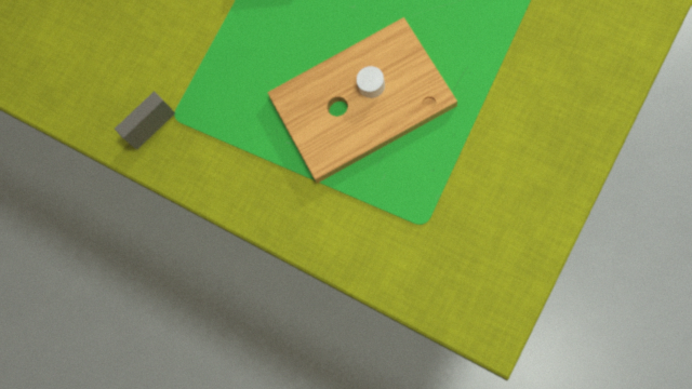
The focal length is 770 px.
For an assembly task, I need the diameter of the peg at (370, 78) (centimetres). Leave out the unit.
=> 2.5
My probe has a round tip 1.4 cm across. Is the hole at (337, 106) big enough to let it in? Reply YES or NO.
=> YES
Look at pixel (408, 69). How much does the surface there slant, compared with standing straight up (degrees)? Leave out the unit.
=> 90
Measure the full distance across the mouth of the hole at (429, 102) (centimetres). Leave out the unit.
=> 1.3
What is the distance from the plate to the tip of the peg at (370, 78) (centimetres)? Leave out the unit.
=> 1.6
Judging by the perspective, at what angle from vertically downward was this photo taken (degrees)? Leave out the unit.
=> 18
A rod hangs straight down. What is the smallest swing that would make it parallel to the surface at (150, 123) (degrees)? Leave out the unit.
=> 0
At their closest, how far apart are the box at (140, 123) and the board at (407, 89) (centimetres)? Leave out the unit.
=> 9.5
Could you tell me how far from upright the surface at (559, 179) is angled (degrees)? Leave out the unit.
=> 90
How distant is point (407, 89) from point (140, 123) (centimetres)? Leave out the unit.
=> 25.3
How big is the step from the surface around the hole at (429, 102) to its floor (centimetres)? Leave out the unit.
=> 0.4
